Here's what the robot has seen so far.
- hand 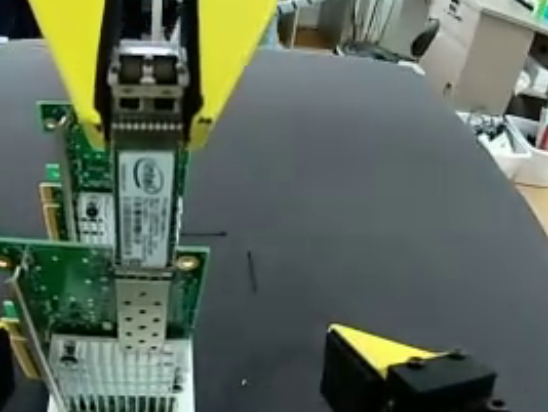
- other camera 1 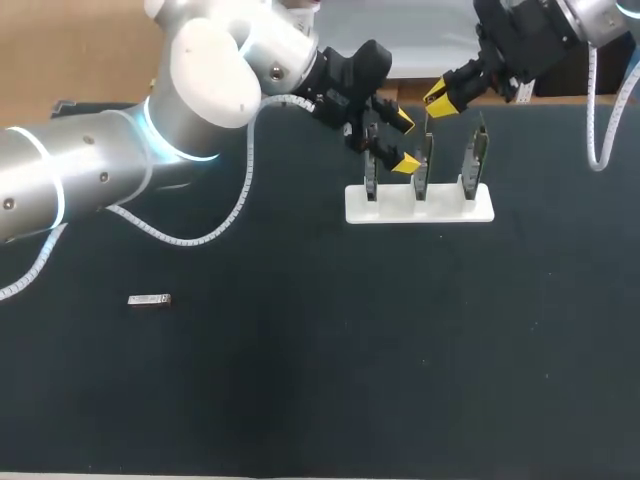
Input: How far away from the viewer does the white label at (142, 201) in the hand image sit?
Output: 3.9 inches
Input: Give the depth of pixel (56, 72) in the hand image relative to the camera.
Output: 18.3 inches
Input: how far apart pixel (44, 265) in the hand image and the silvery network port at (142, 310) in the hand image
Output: 1.3 inches
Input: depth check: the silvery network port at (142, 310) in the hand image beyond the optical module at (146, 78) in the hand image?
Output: Yes
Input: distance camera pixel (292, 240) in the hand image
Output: 13.3 inches
